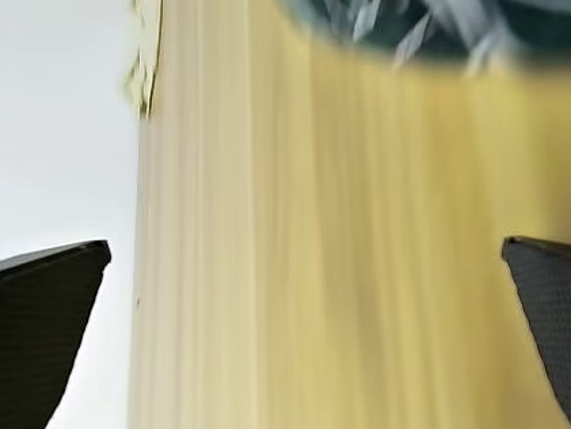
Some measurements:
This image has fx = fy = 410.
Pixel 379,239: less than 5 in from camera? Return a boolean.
false
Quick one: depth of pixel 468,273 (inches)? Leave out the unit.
4.8
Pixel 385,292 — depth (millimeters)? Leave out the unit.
151
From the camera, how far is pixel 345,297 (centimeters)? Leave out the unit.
17.0
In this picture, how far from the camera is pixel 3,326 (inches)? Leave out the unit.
2.5
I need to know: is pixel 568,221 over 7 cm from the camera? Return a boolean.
true
